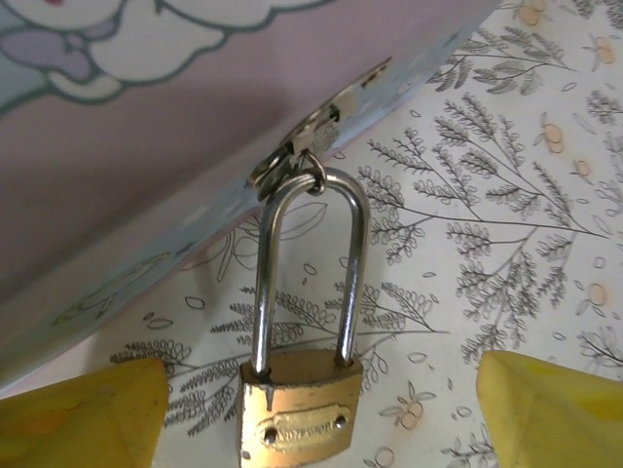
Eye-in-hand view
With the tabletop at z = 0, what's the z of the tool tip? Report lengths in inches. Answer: 0.7
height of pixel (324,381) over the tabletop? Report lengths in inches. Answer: 0.8
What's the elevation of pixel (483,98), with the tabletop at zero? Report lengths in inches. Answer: 0.0
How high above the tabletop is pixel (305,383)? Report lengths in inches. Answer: 0.8
